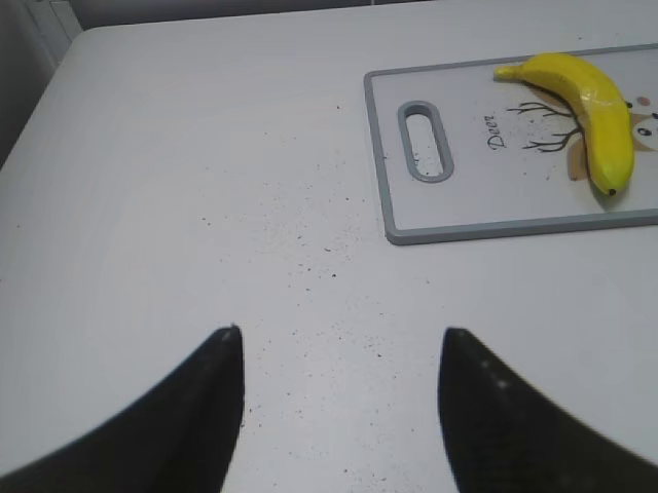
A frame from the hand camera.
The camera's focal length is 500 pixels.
1. What is the depth gap between the gripper fingertips and the cutting board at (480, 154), along the approach direction only in inches? Leave out the unit.
13.8
2. How far is it from the fingertips to the yellow banana in inches? Leave out the unit.
16.4
3. Tell me the sideways distance I'd have to cover to line up with the cutting board. Use inches. Leave out the unit. Count left as positive.
-5.1
